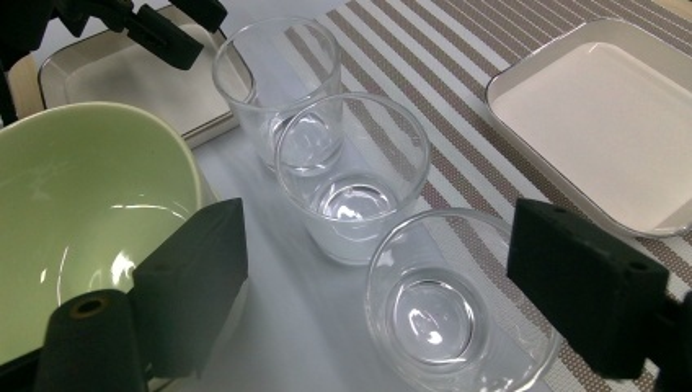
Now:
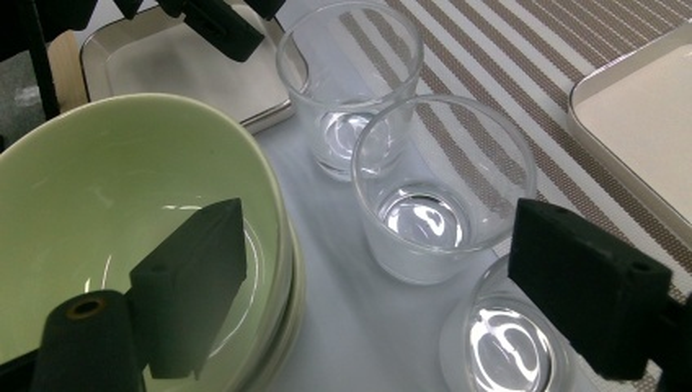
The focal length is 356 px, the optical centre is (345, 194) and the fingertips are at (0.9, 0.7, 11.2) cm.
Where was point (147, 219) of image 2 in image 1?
[98, 219]
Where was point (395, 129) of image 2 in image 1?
[331, 129]
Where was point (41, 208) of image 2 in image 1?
out of view
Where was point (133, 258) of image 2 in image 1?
[87, 255]
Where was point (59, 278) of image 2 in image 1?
[16, 274]
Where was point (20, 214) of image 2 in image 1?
out of view
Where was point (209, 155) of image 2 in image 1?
[150, 155]
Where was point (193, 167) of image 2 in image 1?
[137, 167]
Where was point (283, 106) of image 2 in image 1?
[231, 114]
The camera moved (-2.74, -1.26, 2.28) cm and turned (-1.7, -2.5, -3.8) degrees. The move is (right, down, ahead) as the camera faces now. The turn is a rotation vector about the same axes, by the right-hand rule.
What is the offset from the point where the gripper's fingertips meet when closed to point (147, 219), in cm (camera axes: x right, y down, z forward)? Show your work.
In image 1: (98, 219)
Lens distortion: small
Without the rotation = (98, 219) rotated by (1.7, 2.5, 3.8) degrees = (120, 192)
Parallax in x = 120 - 147 = -27 px
Pixels from centre = 120 - 345 = -225 px
Depth = (focal length · move right - pixels from centre · move ahead) / parallax = (356 · (-2.74) - (-225) · 2.28) / (-27) = (-975.44 - (-513)) / (-27) = -462.44 / (-27) = 17.1 cm
Right of the camera = (x - centre x) · depth / focal length = (147 - 345) · 17.1 / 356 = -9.5 cm
Down from the camera = (y - centre y) · depth / focal length = (219 - 194) · 17.1 / 356 = 1.2 cm
From the fingertips = (right, down, depth) - fingertips = (-9.5, 1.2, 17.1) - (0.9, 0.7, 11.2) = (-10.4, 0.5, 5.9) cm
Would the fingertips close on that exact spot? no
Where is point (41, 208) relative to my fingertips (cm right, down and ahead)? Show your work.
In image 1: out of view, so can't triangulate
Estimated depth ≈ 14.6 cm
Right of the camera = (x - centre x) · depth / focal length = (41 - 345) · 14.6 / 356 = -12.5 cm
Down from the camera = (y - centre y) · depth / focal length = (208 - 194) · 14.6 / 356 = 0.6 cm
From the fingertips = (right, down, depth) - fingertips = (-12.5, 0.6, 14.6) - (0.9, 0.7, 11.2) = (-13.4, -0.1, 3.4) cm
Would the fingertips close on that exact spot? no
